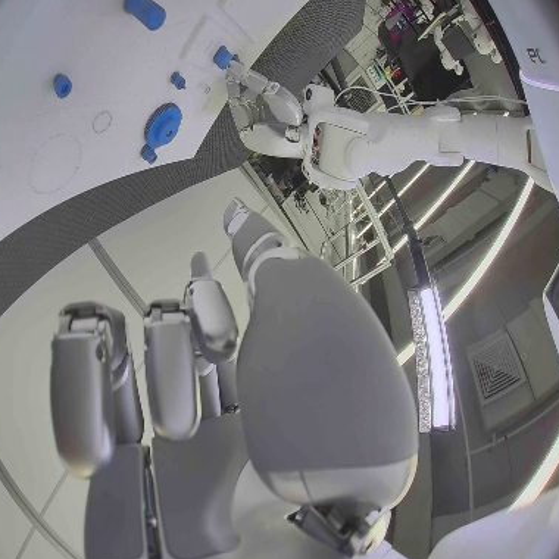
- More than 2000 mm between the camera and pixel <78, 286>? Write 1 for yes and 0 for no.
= 0
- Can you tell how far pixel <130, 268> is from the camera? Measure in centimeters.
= 87.7
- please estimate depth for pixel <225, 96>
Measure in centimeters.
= 30.7
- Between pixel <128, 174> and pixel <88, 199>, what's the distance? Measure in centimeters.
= 7.4
